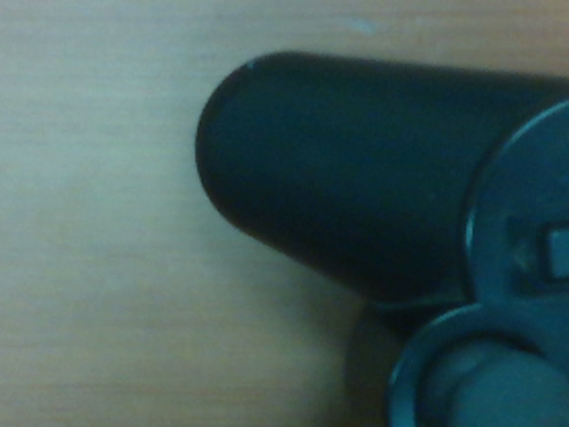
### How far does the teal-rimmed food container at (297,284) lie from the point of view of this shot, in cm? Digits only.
teal-rimmed food container not visible

